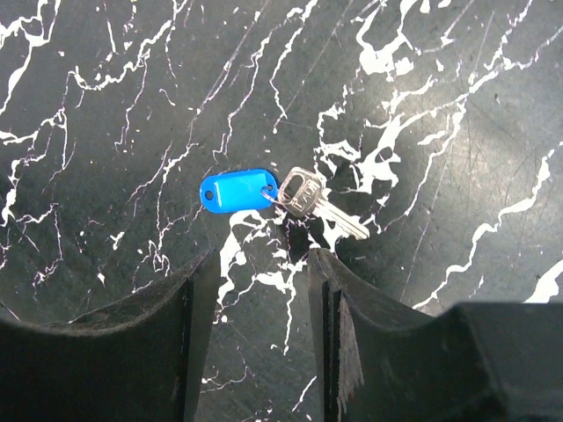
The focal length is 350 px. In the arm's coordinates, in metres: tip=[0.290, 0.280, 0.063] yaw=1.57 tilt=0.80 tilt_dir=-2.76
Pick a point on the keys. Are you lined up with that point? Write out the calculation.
Keys: at (297, 193)
Where the gripper would land if it went straight down: (294, 233)
Error right in the image ≈ 0.002 m
Error up in the image ≈ 0.022 m
Image right, in the arm's axes = (cos(yaw), sin(yaw)) = (cos(1.57), sin(1.57)) = (0.001, 1.000)
Image up, in the arm's axes = (-sin(yaw), cos(yaw)) = (-1.000, 0.001)
Move = error right * image right + error up * image up = 0.002 * (0.001, 1.000) + 0.022 * (-1.000, 0.001) = (-0.022, 0.002) m
Goal = tip + move = (0.290, 0.280) + (-0.022, 0.002) = (0.268, 0.282) m
Length of the move = sqrt((-0.022)^2 + 0.002^2) = 0.022 m
Lined up (within 0.02 m)? 0.022 >= 0.02, so no
